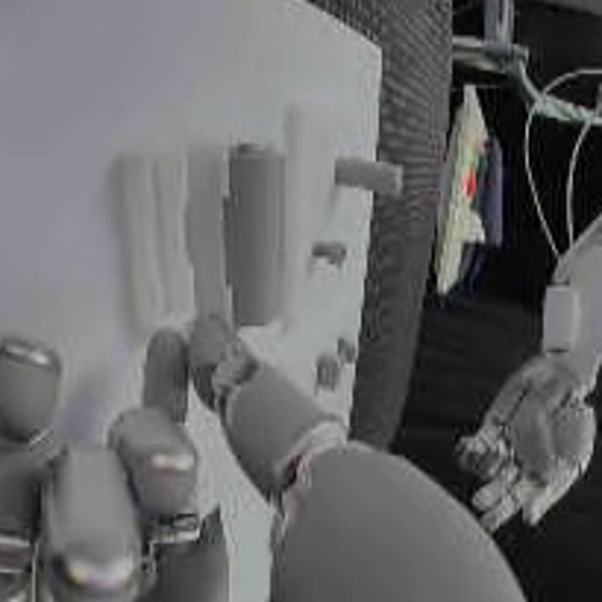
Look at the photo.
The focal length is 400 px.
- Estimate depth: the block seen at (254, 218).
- 0.157 m.
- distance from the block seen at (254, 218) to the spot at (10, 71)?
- 0.095 m.
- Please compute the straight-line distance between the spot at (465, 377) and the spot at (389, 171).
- 1.697 m.
